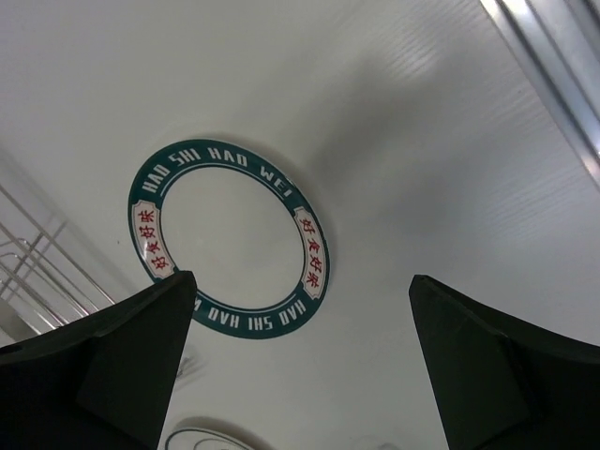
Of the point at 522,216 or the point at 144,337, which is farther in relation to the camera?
the point at 522,216

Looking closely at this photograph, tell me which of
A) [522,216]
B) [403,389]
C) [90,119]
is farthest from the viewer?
[403,389]

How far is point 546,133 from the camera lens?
0.672 ft

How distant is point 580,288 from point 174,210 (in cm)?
30.3

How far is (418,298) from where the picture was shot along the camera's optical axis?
0.139 metres

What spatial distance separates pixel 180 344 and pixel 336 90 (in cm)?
17.4

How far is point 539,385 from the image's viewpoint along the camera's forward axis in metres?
0.068

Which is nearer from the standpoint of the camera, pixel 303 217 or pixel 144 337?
pixel 144 337

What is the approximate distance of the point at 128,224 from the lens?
319mm

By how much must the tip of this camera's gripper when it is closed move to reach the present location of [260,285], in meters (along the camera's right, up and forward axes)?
(-0.037, -0.027, 0.170)

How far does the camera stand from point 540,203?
8.71 inches

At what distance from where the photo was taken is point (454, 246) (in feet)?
0.817

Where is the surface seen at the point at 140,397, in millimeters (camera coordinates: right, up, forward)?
(-46, -46, 100)

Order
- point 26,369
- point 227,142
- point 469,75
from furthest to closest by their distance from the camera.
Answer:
point 227,142 → point 469,75 → point 26,369

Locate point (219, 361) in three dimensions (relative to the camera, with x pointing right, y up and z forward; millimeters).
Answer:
(-90, -136, 380)

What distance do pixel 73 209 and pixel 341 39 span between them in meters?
0.294

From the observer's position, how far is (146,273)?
357 mm

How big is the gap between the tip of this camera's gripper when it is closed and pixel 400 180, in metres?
0.125

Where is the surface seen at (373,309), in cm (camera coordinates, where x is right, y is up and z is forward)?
(5.3, -6.4, 29.2)

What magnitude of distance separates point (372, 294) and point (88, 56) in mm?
281

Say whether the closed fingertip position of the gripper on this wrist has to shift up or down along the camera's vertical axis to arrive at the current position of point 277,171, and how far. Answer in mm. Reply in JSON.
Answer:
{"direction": "up", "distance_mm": 62}

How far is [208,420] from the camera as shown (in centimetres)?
43.6

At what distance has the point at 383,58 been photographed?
8.42 inches

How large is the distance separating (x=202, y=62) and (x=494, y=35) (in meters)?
0.179

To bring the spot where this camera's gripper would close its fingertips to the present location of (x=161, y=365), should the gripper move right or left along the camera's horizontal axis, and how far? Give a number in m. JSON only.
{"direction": "left", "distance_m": 0.043}

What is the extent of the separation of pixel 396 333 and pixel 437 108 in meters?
0.174
